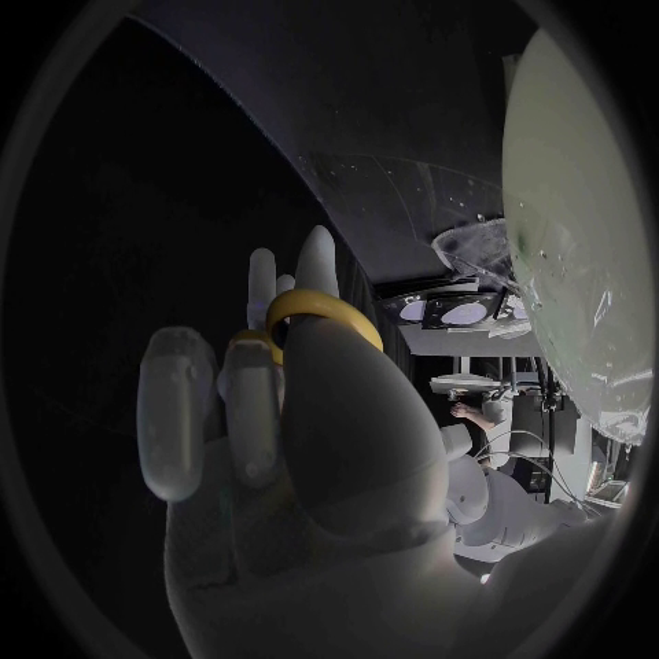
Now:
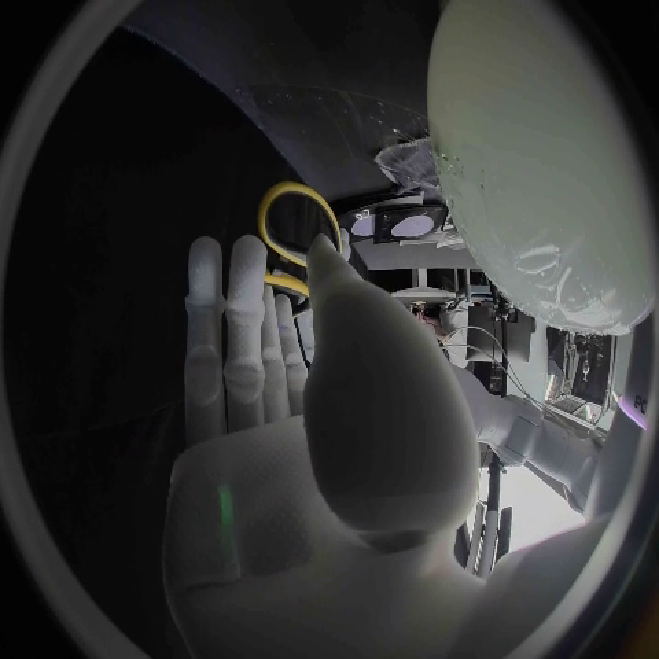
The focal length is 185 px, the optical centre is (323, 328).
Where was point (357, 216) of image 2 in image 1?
[407, 300]
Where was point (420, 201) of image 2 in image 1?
[475, 288]
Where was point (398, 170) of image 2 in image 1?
[455, 256]
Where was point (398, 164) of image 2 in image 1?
[456, 249]
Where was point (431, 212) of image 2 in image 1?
[484, 300]
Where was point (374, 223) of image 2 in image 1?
[424, 308]
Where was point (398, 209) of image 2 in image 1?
[450, 296]
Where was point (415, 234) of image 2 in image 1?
[466, 321]
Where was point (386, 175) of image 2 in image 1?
[441, 260]
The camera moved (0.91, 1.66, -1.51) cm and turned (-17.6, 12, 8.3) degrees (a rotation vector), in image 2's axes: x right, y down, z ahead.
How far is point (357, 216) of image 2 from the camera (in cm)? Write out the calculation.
Match in image 1: (407, 300)
Lens distortion: too large to triangulate
Estimated depth ≈ 31.2 cm
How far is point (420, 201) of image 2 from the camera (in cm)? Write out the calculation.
Match in image 1: (475, 288)
Lens distortion: too large to triangulate
Estimated depth ≈ 25.1 cm
